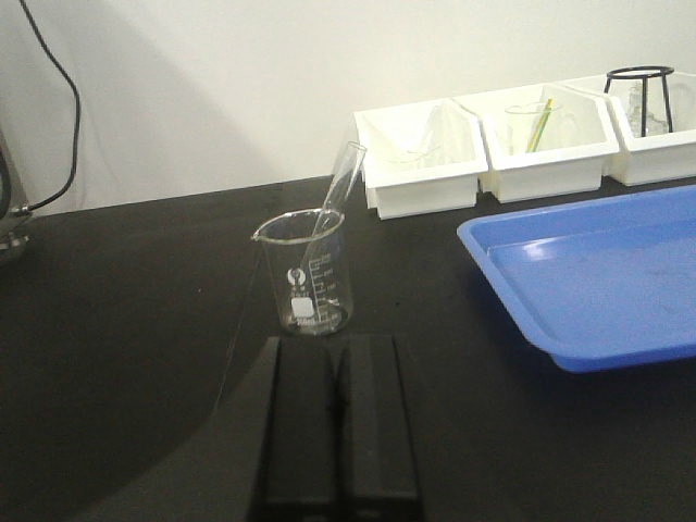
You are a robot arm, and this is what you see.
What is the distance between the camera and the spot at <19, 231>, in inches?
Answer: 35.3 inches.
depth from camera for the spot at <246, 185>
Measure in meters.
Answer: 0.974 meters.
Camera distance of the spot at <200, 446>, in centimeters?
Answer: 7.9 centimeters.
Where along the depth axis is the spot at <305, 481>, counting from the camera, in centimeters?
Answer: 7.7 centimeters.
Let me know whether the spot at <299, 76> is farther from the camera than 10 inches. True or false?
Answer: True.
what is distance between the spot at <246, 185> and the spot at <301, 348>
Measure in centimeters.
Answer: 88.3 centimeters.
